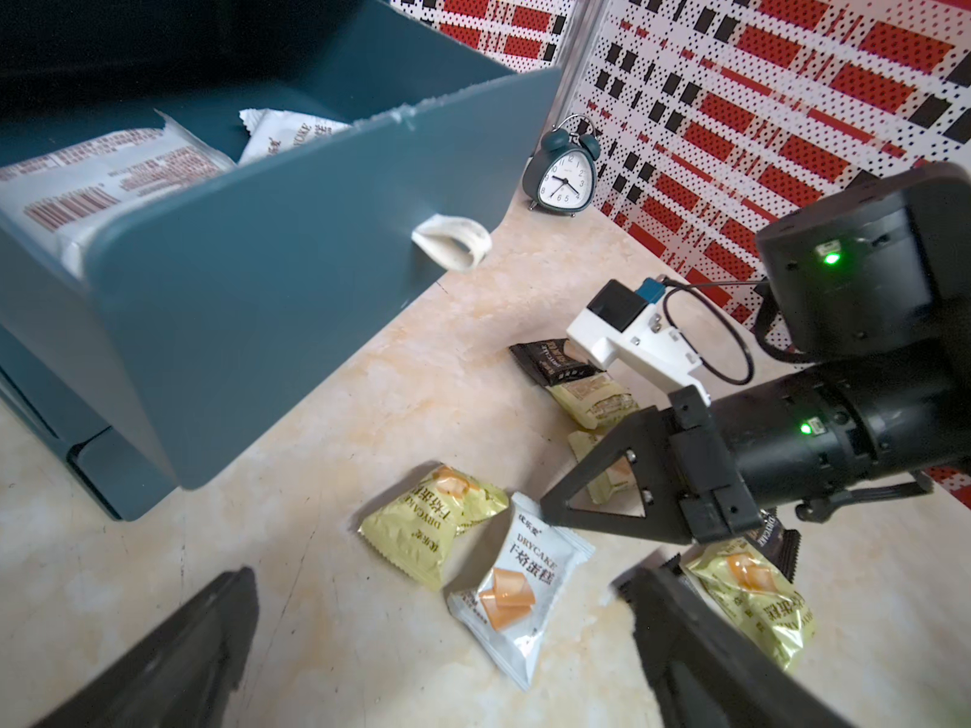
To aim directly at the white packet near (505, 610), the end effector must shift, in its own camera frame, down.
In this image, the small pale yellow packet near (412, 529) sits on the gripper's left.
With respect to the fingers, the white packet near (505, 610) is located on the right.
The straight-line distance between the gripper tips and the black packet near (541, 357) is 28.5 centimetres.
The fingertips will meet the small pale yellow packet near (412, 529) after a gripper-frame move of 1.6 centimetres to the left, 10.1 centimetres down and 10.8 centimetres forward.
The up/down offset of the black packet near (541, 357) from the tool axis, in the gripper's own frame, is 7.4 centimetres down.
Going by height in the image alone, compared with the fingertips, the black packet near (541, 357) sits higher.
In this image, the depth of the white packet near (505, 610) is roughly 23.0 centimetres.
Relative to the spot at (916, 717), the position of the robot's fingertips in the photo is higher.
